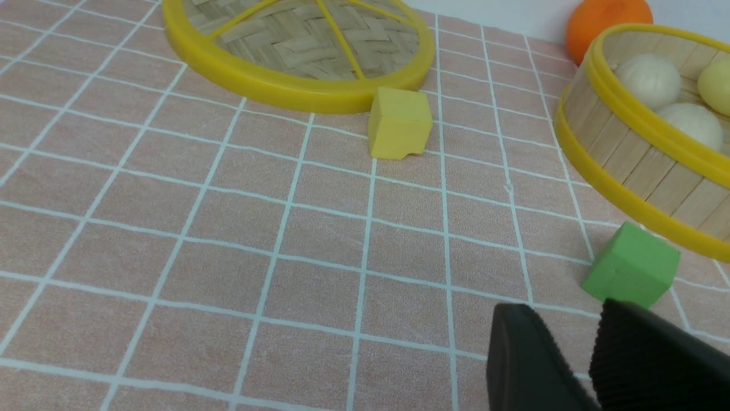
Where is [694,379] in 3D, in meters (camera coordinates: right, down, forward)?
(0.056, 0.029, 0.088)

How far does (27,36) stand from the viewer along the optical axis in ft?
1.19

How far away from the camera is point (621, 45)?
0.45m

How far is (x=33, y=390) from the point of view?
204mm

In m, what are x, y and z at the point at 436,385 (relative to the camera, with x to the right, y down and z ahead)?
(0.032, 0.083, 0.248)

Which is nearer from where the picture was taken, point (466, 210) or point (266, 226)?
point (266, 226)

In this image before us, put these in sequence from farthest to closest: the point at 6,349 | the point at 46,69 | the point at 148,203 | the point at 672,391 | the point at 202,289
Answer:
the point at 46,69 → the point at 148,203 → the point at 202,289 → the point at 6,349 → the point at 672,391

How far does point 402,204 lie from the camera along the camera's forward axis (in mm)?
332

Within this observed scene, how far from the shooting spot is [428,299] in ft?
0.93

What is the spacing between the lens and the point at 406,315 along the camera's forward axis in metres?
0.27

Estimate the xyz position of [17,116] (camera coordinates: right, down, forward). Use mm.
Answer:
(-208, -57, 307)

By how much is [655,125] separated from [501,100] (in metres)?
0.14

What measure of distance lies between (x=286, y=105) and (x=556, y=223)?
206 millimetres

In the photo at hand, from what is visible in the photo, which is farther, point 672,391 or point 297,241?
point 297,241

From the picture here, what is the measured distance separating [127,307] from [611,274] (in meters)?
0.26

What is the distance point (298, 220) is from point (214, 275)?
0.199ft

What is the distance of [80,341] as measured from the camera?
0.22m

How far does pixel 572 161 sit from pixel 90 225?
1.103 ft

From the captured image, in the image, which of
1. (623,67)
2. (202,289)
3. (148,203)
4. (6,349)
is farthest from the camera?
(623,67)

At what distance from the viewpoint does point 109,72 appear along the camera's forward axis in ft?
1.16

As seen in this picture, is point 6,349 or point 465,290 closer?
point 6,349

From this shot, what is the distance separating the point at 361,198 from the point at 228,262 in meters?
0.10

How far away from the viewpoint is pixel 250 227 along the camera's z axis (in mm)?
289
